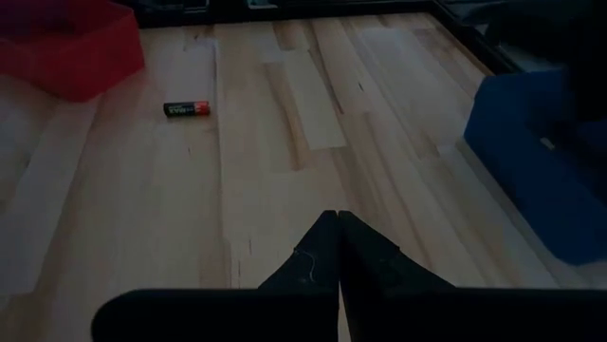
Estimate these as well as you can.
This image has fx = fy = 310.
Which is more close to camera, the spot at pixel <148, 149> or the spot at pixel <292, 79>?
spot at pixel <148, 149>
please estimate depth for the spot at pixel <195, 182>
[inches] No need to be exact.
12
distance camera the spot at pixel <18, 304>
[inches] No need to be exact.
9
